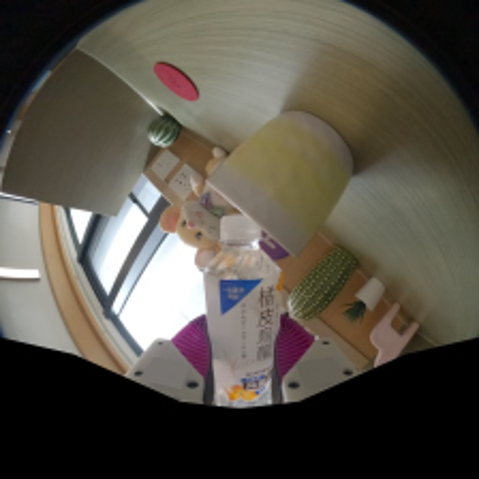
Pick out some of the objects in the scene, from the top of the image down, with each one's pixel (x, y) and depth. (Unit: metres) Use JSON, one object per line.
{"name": "green cactus", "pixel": [163, 131], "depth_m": 0.416}
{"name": "white power socket", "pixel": [167, 161], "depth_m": 0.547}
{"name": "yellow and white cup", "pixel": [289, 174], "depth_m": 0.102}
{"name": "white power socket", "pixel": [180, 184], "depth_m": 0.526}
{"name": "plush mouse toy", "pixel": [197, 223], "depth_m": 0.398}
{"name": "green cactus", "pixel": [334, 270], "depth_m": 0.345}
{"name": "small white potted plant", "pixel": [368, 296], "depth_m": 0.303}

